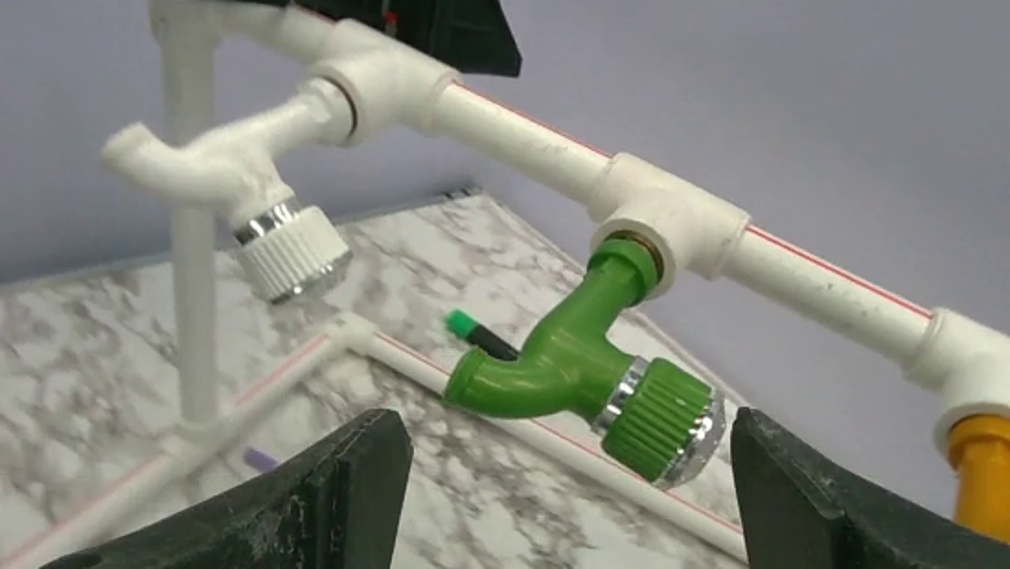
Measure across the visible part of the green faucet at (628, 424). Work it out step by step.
Actual size ~ 6.9 cm
Endpoints: (543, 319), (676, 484)
Apparent size = sqrt((676 - 543)**2 + (484 - 319)**2) = 212 px
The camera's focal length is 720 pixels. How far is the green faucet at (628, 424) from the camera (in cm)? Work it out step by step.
Depth = focal length * actual size / apparent size = 720 * 6.9 / 212 = 23.4 cm
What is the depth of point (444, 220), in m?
0.956
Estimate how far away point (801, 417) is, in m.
0.812
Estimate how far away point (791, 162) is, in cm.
72.6
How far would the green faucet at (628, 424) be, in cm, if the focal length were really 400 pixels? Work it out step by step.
Depth = focal length * actual size / apparent size = 400 * 6.9 / 212 = 13.0 cm
